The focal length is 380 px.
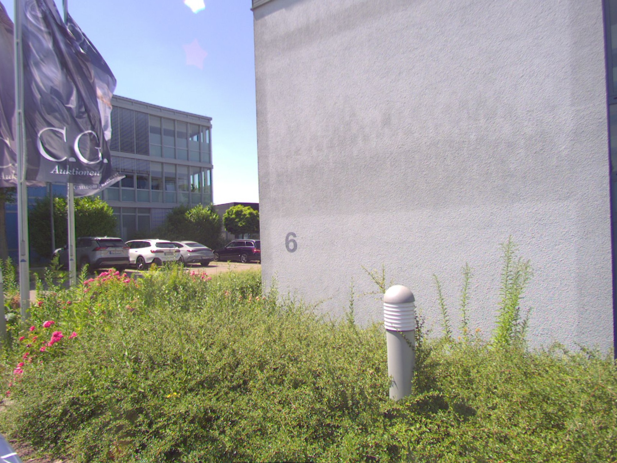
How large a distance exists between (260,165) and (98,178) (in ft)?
11.0

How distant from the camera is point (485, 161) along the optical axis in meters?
5.76

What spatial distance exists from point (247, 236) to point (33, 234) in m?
18.4

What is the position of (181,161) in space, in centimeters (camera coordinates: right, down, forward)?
(-1075, -571, 3168)

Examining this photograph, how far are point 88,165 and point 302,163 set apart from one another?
371 centimetres

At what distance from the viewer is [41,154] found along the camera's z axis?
526 centimetres

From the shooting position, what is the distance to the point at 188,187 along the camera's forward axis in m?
32.1

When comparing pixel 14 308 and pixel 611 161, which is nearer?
pixel 611 161

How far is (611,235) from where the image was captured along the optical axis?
506 cm

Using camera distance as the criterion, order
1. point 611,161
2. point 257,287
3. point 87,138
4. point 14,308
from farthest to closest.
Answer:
point 257,287 > point 14,308 > point 87,138 > point 611,161

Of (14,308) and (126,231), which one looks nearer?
(14,308)

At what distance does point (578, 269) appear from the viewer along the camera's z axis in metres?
5.21

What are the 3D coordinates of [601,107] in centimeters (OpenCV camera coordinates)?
(363, -151, 506)

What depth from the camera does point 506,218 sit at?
5.63 meters

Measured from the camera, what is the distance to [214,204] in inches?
1164

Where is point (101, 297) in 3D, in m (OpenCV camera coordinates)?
(-4.51, 1.39, 8.09)

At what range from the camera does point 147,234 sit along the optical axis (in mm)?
26617

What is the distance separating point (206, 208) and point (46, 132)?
28267mm

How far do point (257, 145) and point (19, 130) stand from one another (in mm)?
4165

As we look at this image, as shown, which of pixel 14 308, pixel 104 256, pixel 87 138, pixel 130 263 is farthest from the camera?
pixel 130 263

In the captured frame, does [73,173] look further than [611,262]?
Yes

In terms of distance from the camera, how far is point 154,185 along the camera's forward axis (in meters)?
34.9

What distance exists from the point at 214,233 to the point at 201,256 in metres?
8.77
